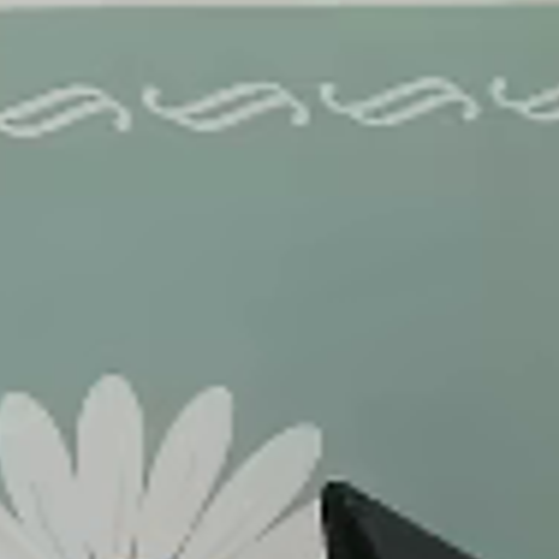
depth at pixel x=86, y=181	273 millimeters
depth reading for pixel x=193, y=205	279 millimeters
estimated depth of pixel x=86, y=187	273 millimeters
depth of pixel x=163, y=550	294 millimeters
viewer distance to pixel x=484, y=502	312 millimeters
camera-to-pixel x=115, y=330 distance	281 millimeters
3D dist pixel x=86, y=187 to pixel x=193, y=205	21 millimeters
